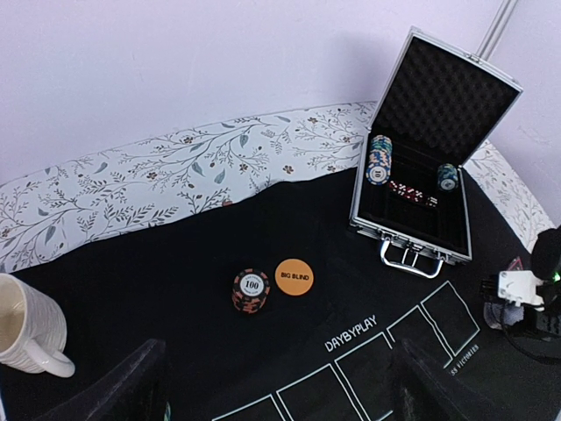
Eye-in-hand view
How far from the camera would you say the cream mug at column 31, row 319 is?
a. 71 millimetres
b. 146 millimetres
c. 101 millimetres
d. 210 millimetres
d. 210 millimetres
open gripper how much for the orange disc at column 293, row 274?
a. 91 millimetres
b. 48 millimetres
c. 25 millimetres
b. 48 millimetres
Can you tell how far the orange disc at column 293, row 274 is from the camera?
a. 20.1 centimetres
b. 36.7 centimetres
b. 36.7 centimetres
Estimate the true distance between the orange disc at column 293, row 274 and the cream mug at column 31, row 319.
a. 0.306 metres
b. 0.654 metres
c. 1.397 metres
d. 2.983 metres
a. 0.306 metres
